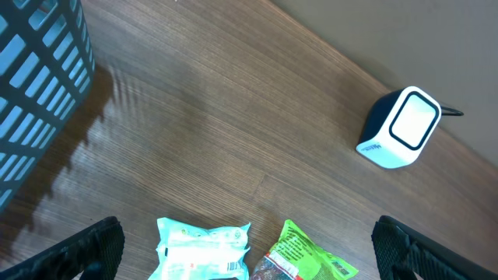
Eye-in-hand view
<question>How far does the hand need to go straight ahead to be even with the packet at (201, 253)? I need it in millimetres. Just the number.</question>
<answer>148</answer>
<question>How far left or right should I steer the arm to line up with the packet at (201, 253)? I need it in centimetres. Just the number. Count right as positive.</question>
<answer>-6.0</answer>
